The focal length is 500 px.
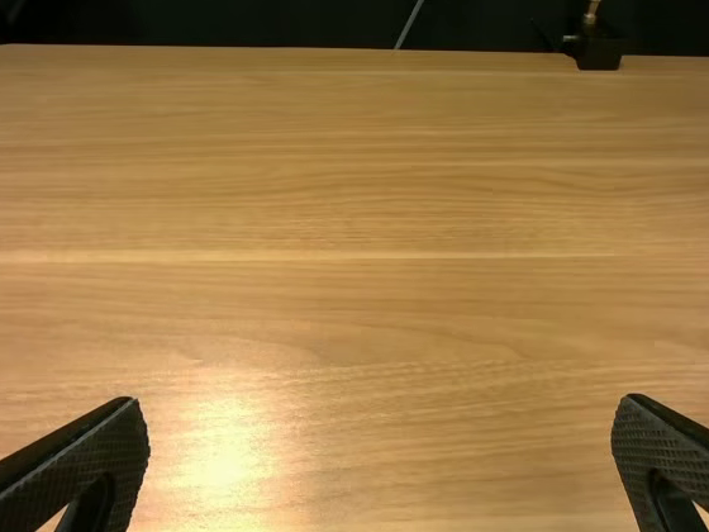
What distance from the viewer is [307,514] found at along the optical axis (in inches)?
7.90

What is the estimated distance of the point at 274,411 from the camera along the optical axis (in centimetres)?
23.4

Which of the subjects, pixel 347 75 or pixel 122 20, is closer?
pixel 347 75

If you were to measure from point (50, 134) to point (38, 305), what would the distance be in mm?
205

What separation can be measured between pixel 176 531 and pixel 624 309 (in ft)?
0.830

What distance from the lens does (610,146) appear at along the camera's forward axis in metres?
0.414

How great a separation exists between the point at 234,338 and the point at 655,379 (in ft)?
0.715

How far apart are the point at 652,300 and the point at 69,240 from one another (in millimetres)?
363

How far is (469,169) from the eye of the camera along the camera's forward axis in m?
0.385

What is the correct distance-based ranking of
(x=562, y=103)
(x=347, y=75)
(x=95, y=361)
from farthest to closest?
(x=347, y=75) > (x=562, y=103) > (x=95, y=361)

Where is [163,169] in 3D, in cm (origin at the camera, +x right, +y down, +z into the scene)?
(-14.6, -7.4, 38.3)

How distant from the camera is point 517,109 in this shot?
46.2 centimetres

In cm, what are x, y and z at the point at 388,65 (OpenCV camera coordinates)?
(3.7, -21.9, 53.4)

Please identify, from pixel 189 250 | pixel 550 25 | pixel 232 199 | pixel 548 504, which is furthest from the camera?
pixel 550 25

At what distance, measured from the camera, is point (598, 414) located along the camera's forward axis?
0.231 m

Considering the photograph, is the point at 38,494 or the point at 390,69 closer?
the point at 38,494

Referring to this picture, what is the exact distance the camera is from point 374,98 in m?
0.474

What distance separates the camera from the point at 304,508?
0.664 ft

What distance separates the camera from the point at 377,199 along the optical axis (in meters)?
0.356

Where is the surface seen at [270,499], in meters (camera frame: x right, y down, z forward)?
(-0.034, 0.096, 0.205)

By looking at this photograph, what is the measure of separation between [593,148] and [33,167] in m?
0.449

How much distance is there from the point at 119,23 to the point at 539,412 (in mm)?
619

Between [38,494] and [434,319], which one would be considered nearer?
[38,494]
